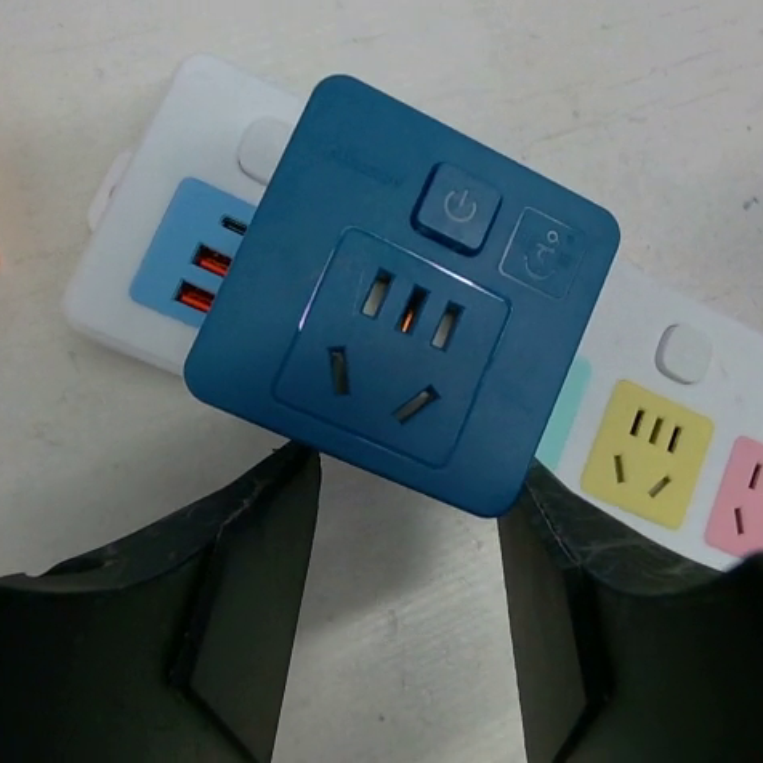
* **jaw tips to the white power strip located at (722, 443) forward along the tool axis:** 20 mm
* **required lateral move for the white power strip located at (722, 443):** right
